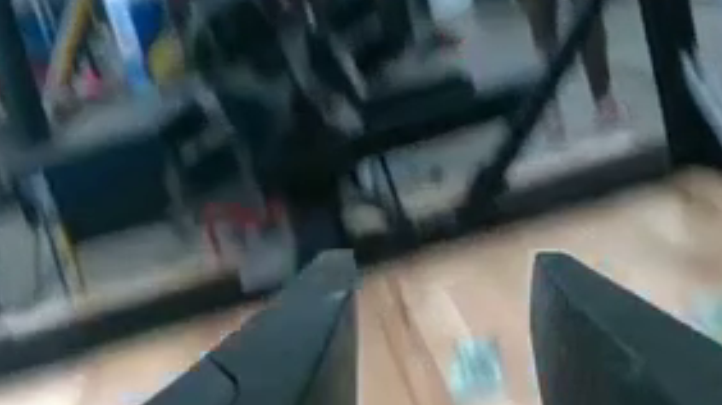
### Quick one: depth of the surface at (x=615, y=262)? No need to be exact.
476 mm.

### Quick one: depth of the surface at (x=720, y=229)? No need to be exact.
479 mm.

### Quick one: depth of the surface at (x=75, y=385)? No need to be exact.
512 mm.

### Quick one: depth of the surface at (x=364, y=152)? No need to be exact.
738 mm.

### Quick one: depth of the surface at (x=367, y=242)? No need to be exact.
593 mm.

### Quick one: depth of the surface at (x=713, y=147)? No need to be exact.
591 mm.

